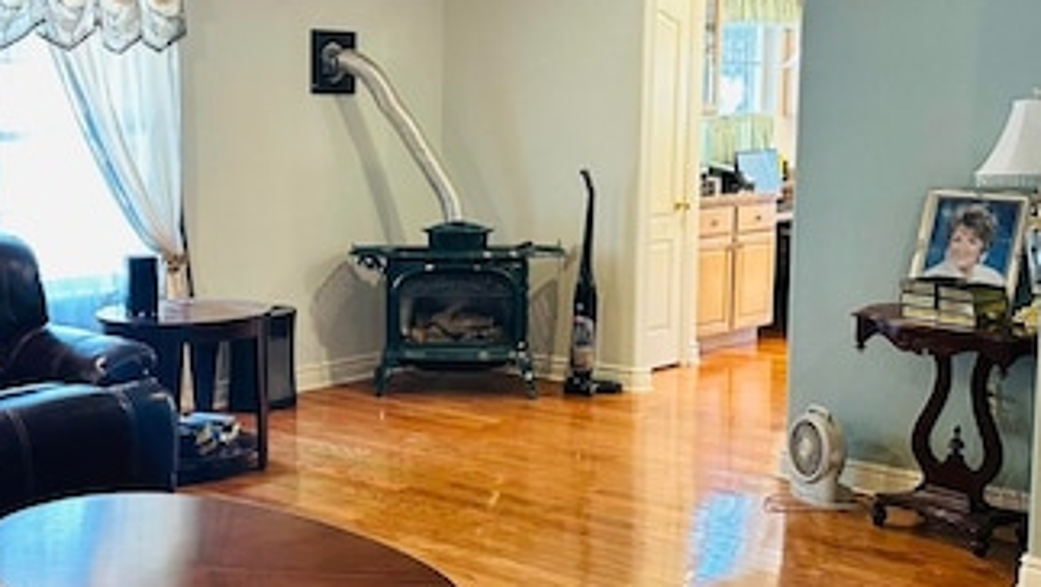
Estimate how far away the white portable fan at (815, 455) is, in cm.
485.9
